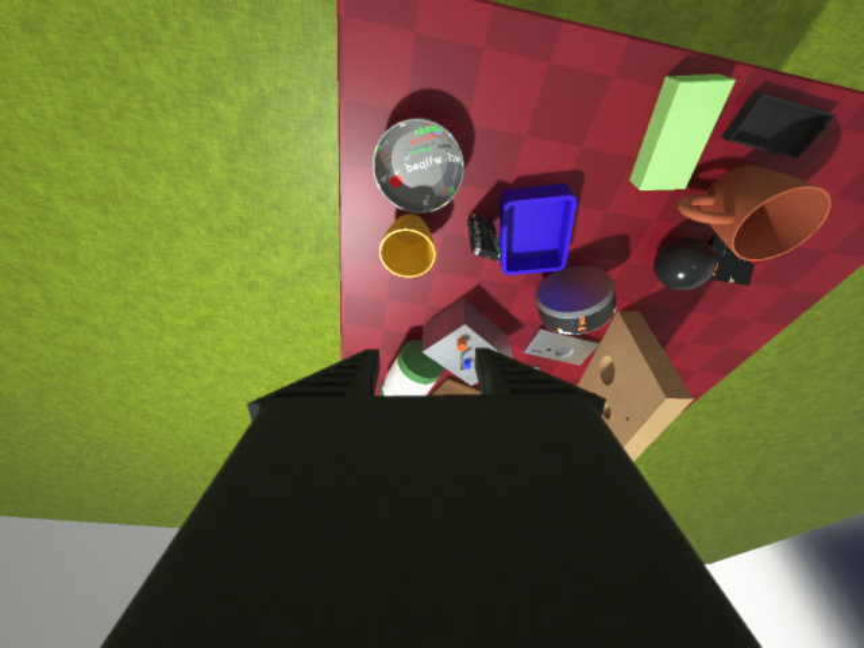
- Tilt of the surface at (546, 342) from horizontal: 1°
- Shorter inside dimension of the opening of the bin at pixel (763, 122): 1.3 inches
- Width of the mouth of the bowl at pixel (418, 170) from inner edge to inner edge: 3.2 inches
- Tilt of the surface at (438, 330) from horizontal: 90°
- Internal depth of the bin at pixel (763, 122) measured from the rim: 0.4 inches
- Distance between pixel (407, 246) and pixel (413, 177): 3.1 inches
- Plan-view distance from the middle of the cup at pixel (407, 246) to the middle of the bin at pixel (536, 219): 5.3 inches
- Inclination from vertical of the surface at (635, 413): 0°
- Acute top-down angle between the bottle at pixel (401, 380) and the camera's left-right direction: 66°
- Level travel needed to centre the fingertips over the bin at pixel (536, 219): 5.3 inches
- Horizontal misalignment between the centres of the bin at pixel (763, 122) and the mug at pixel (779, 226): 2.5 inches
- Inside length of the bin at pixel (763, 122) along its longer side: 2.8 inches
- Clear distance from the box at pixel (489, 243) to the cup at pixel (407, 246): 1.4 inches
